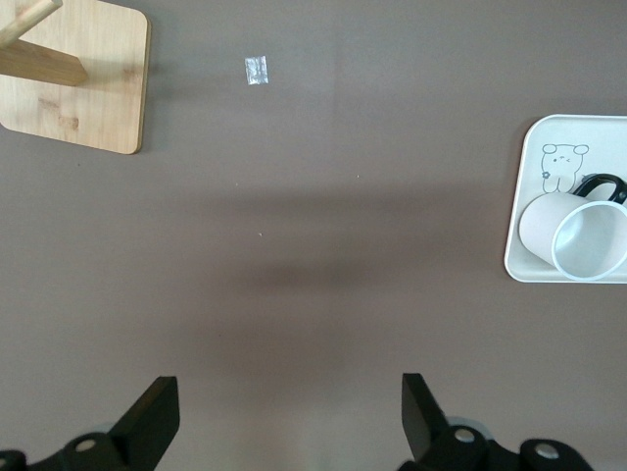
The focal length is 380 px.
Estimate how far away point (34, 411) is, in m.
0.576
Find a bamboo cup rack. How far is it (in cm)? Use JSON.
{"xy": [74, 63], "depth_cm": 41.8}
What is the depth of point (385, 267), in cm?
51.9
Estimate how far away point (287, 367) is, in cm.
56.2
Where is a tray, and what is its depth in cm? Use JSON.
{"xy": [591, 142], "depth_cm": 47.5}
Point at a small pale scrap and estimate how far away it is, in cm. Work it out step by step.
Pixel: (256, 64)
Opposite edges: (255, 57), (258, 84)
Span in pixels = √((258 − 255)² + (84 − 57)²) = 27 px
True span ≈ 3.1 cm
Depth = focal length × true span ÷ span in pixels = 380 × 3.1 ÷ 27 = 43.6 cm
